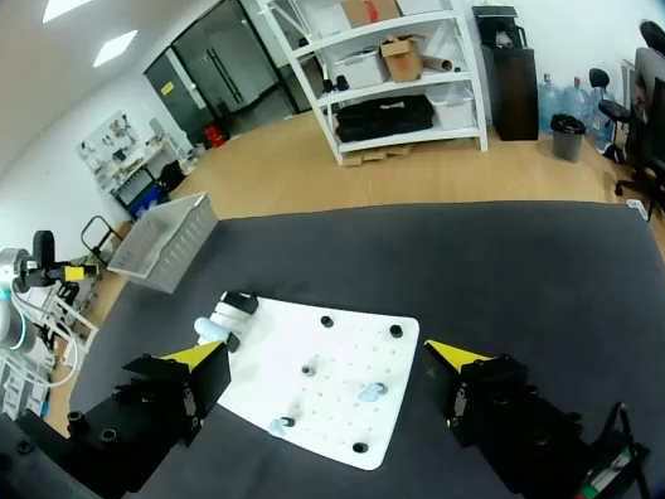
Let me know the depth of the point at (239, 57).
=> Approximately 2.88 meters
The point at (239, 175) is it farther from camera than the point at (380, 163)?
=> Yep
Please estimate how far the point at (476, 194) lies from the point at (239, 175).
=> Approximately 2.35 meters
What distance is the point at (300, 378) from the camera at?
=> Approximately 0.26 meters
Tell me the distance between the camera and the point at (248, 219).
=> Approximately 0.54 meters
Tell me if the point at (529, 129) is beyond 3 meters from the camera.
=> Nope
